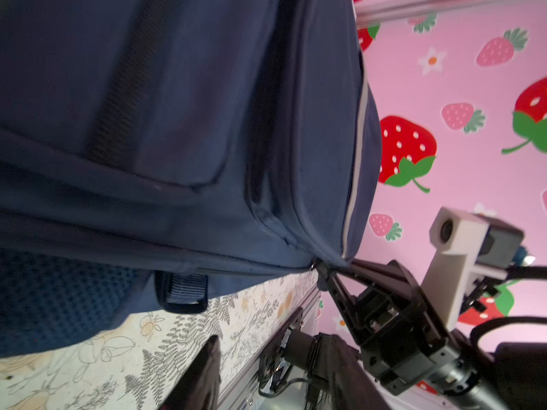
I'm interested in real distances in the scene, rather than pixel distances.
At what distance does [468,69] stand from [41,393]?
2.832 ft

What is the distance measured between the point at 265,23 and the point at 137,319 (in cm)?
20.5

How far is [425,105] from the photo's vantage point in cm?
61.3

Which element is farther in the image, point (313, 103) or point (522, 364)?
point (522, 364)

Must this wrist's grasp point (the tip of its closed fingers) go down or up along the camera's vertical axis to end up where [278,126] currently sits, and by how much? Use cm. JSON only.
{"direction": "up", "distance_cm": 8.8}

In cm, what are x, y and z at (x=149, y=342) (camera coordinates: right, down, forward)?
(-10.6, 11.0, 19.2)

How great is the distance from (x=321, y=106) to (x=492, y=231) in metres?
0.14

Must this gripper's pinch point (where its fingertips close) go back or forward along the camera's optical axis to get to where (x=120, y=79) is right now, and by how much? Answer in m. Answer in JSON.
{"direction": "back", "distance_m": 0.020}

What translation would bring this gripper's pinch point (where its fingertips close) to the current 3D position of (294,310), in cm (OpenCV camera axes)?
(5.0, 18.2, 44.4)

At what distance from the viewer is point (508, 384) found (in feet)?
0.52

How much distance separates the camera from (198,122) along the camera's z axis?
84mm

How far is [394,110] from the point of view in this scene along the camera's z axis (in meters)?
0.65

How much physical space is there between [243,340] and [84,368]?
0.725 ft

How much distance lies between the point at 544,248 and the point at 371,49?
2.064 feet

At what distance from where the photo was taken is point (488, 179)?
0.56m

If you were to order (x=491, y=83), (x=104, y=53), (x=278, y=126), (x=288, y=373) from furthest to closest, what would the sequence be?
(x=491, y=83)
(x=288, y=373)
(x=278, y=126)
(x=104, y=53)

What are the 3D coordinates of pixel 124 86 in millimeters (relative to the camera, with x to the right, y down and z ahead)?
(-46, -33, 72)

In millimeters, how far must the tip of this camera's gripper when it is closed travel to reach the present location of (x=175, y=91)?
97

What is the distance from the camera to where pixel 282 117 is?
107 millimetres

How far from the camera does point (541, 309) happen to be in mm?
517

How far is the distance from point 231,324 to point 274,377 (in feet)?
0.81

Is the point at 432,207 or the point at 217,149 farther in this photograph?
the point at 432,207

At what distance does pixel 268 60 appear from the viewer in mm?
109

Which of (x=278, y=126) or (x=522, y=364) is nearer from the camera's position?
(x=278, y=126)

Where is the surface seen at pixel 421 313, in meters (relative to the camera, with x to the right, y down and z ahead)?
(0.109, 0.076, 0.165)

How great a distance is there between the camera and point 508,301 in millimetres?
544

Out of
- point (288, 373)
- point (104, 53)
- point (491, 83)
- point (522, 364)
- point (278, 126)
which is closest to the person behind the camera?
point (104, 53)
